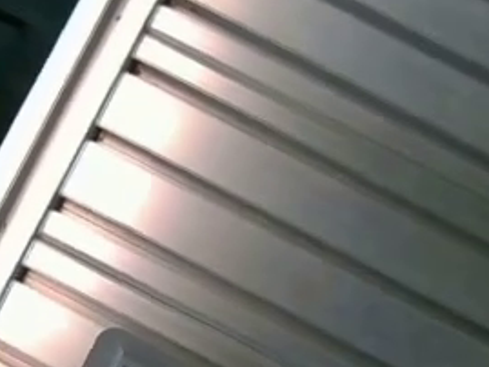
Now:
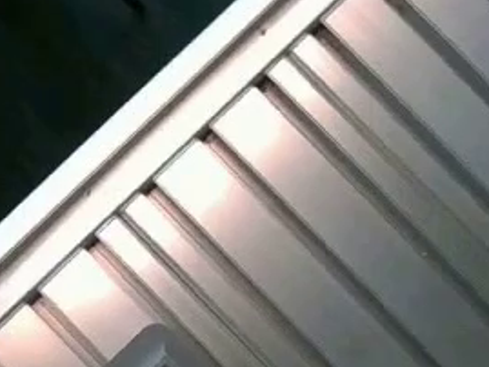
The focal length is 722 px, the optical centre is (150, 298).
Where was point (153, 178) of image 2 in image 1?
[60, 192]
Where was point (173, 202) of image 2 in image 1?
[87, 209]
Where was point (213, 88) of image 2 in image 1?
[89, 85]
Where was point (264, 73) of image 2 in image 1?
[131, 57]
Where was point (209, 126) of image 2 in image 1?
[97, 123]
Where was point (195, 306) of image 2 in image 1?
[140, 299]
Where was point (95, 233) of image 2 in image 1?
[22, 262]
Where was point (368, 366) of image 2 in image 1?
[322, 301]
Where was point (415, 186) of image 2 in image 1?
[311, 116]
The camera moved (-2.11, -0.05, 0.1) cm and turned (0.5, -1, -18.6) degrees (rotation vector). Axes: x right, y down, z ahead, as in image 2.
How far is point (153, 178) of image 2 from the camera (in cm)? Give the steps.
In image 1: (60, 192)
Lens distortion: small
Without the rotation = (60, 192) rotated by (-0.5, 1, 18.6) degrees = (110, 177)
Disparity in x = 110 - 153 = -43 px
Pixels from centre = 110 - 150 = -40 px
Depth = (focal length * move right - pixels from centre * move ahead) / disparity = (722 * (-2.11) - (-40) * 0.1) / (-43) = (-1523.42 - (-4)) / (-43) = -1519.42 / (-43) = 35.3 cm
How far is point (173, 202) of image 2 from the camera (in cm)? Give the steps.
In image 1: (87, 209)
Lens distortion: small
Without the rotation = (87, 209) rotated by (-0.5, 1, 18.6) degrees = (130, 202)
Disparity in x = 130 - 173 = -43 px
Pixels from centre = 130 - 150 = -20 px
Depth = (focal length * move right - pixels from centre * move ahead) / disparity = (722 * (-2.11) - (-20) * 0.1) / (-43) = (-1523.42 - (-2)) / (-43) = -1521.42 / (-43) = 35.4 cm
